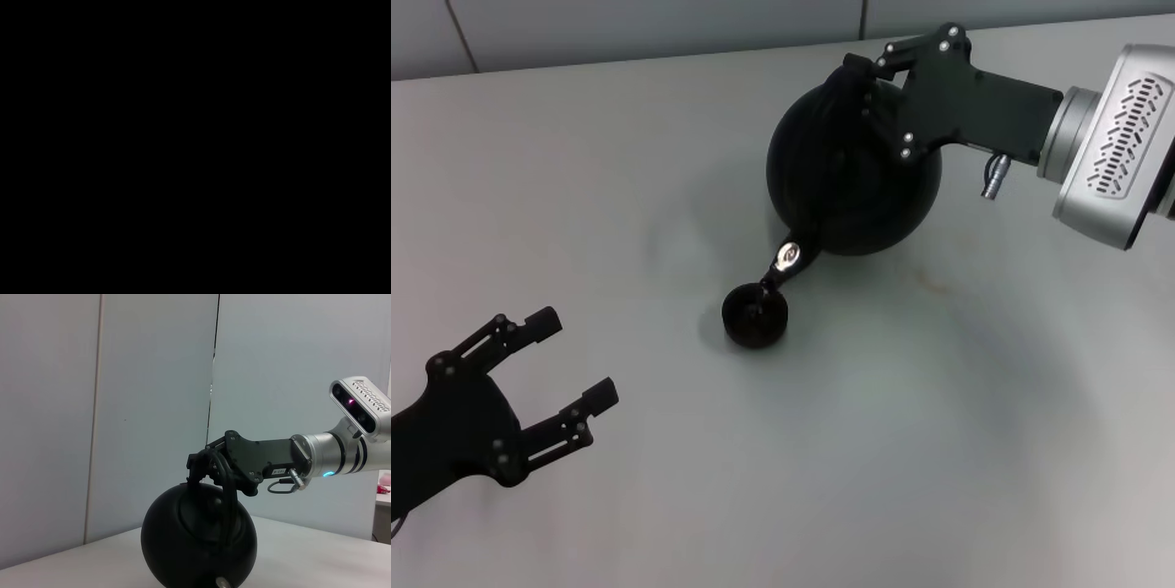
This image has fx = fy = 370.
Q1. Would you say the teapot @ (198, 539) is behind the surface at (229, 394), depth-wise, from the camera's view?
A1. No.

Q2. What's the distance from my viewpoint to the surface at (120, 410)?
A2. 654 mm.

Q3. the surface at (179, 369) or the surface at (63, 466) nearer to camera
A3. The surface at (63, 466).

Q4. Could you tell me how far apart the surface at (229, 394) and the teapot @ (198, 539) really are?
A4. 605 mm.

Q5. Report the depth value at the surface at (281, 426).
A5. 868 mm.

